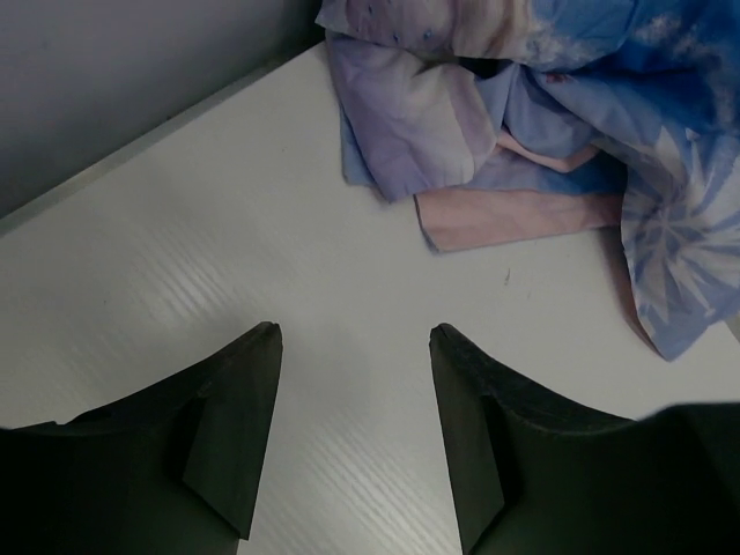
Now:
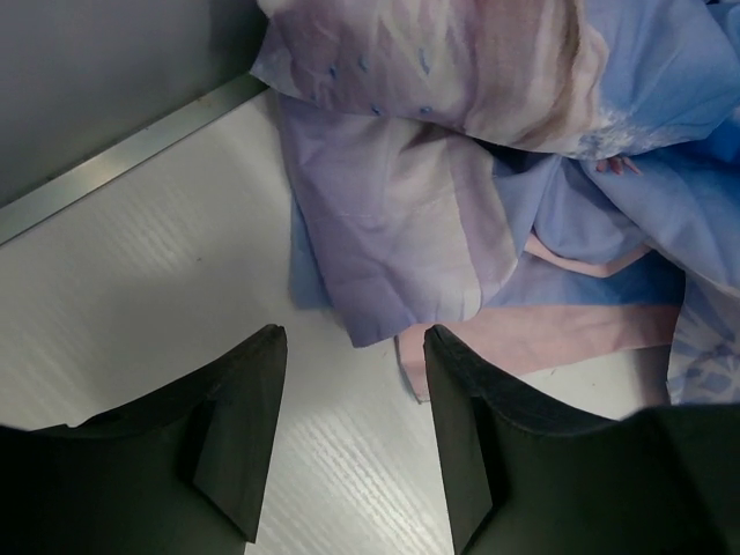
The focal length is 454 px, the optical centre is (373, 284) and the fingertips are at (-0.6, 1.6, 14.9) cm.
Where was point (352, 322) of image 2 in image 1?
[387, 185]
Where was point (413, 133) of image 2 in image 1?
[419, 66]
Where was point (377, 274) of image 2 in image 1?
[402, 151]
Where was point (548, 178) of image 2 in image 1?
[511, 80]
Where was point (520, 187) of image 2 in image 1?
[493, 86]
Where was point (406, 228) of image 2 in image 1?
[419, 121]
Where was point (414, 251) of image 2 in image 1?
[426, 134]
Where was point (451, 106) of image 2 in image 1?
[443, 25]
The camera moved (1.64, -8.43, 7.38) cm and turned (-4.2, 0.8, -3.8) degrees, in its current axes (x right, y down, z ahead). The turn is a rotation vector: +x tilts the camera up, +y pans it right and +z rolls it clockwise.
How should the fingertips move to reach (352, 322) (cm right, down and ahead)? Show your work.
In image 1: (387, 185)
Lens distortion: small
Without the rotation = (387, 185) rotated by (4.2, -0.8, 3.8) degrees = (389, 151)
Shift in y = 151 - 322 = -171 px
Pixels from centre = 151 - 284 = -133 px
Depth = (focal length · move down - pixels from centre · move ahead) / shift = (454 · (-8.43) - (-133) · 7.38) / (-171) = (-3827.22 - (-981.54)) / (-171) = -2845.68 / (-171) = 16.6 cm
Right of the camera = (x - centre x) · depth / focal length = (352 - 373) · 16.6 / 454 = -0.8 cm
Down from the camera = (y - centre y) · depth / focal length = (322 - 284) · 16.6 / 454 = 1.4 cm
From the fingertips = (right, down, depth) - fingertips = (-0.8, 1.4, 16.6) - (-0.6, 1.6, 14.9) = (-0.2, -0.2, 1.7) cm
Between the fingers? maybe
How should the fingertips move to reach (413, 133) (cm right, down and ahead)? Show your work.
In image 1: (419, 66)
Lens distortion: small
Without the rotation = (419, 66) rotated by (4.2, -0.8, 3.8) degrees = (430, 27)
Shift in y = 27 - 133 = -106 px
Pixels from centre = 27 - 284 = -257 px
Depth = (focal length · move down - pixels from centre · move ahead) / shift = (454 · (-8.43) - (-257) · 7.38) / (-106) = (-3827.22 - (-1896.66)) / (-106) = -1930.56 / (-106) = 18.2 cm
Right of the camera = (x - centre x) · depth / focal length = (413 - 373) · 18.2 / 454 = 1.6 cm
Down from the camera = (y - centre y) · depth / focal length = (133 - 284) · 18.2 / 454 = -6.1 cm
From the fingertips = (right, down, depth) - fingertips = (1.6, -6.1, 18.2) - (-0.6, 1.6, 14.9) = (2.2, -7.7, 3.3) cm
Between the fingers? no
